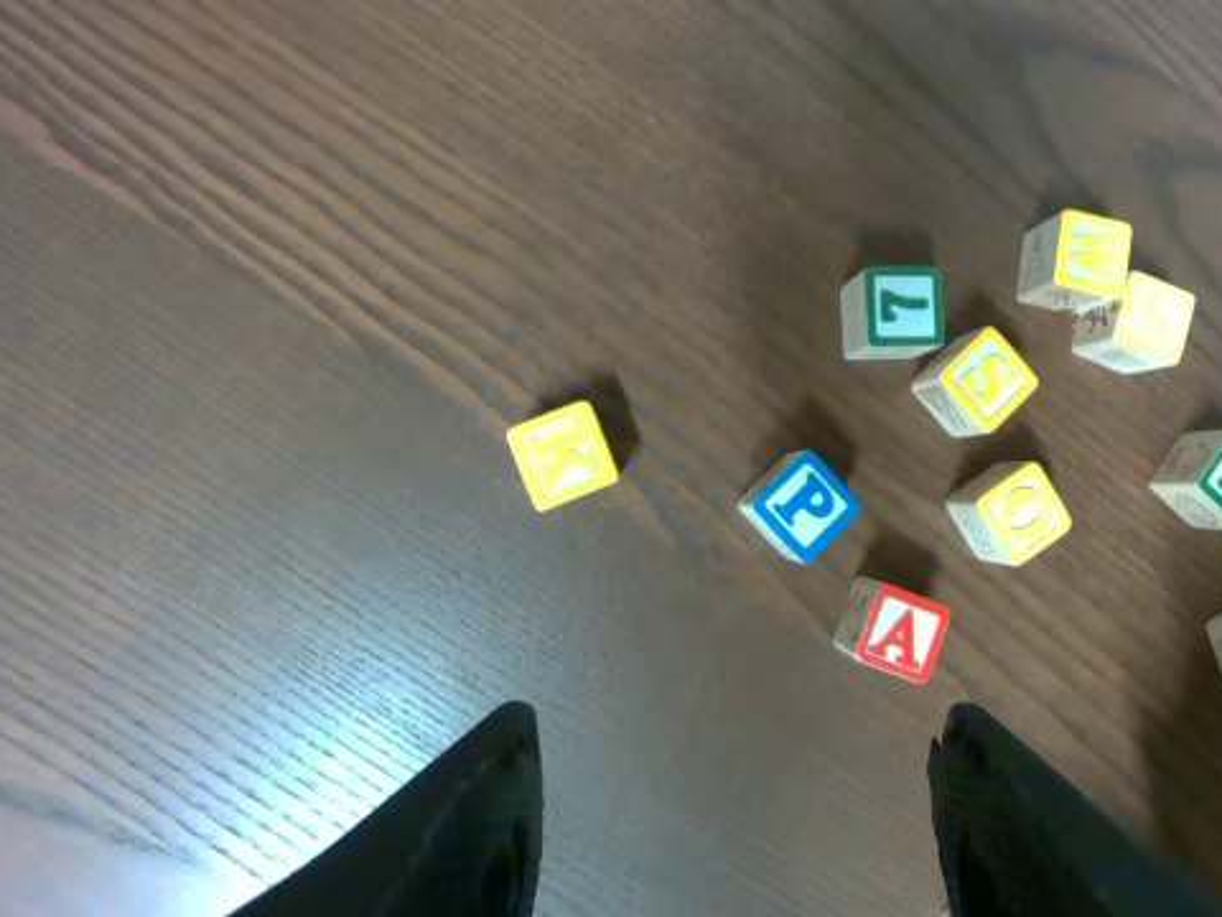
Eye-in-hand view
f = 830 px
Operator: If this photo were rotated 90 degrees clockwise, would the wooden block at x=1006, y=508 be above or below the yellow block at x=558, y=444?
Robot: below
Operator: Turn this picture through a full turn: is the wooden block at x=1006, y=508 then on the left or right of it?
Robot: right
